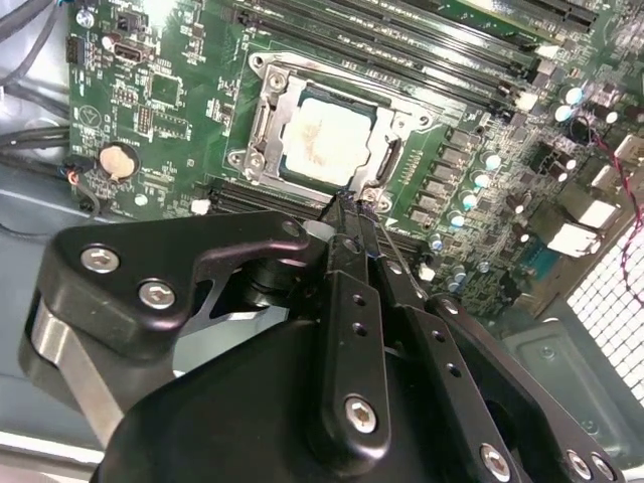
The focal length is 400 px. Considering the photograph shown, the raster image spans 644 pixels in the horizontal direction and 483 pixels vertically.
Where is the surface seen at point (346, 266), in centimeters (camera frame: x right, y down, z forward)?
(0.7, 0.7, 11.0)

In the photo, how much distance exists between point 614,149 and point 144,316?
24.3 centimetres

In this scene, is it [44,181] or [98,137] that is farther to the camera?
[44,181]

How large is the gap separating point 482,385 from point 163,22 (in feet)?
0.694

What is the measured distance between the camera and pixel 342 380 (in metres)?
0.067

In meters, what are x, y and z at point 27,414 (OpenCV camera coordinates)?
(-0.105, 0.063, 0.142)

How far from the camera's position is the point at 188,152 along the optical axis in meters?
0.234

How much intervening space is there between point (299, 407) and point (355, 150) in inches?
6.87

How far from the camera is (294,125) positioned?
215 mm

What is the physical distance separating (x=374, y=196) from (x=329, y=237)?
11.7 cm

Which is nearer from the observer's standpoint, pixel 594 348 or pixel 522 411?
pixel 522 411

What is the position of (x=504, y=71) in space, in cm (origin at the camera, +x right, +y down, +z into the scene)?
(9.4, -8.5, 20.1)

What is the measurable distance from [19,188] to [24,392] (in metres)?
0.156

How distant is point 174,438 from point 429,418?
47 mm

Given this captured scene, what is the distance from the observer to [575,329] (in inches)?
8.82

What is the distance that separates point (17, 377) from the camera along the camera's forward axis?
15.6 centimetres

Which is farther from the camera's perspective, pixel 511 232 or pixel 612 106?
pixel 511 232

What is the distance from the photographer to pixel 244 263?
0.345ft

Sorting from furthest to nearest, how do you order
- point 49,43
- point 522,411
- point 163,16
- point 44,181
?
point 44,181 → point 49,43 → point 163,16 → point 522,411

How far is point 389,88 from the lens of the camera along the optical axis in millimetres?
209

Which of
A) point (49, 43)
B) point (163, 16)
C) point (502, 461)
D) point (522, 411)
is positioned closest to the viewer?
point (502, 461)

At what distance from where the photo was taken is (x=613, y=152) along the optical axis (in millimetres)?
210

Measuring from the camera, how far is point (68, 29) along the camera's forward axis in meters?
0.201
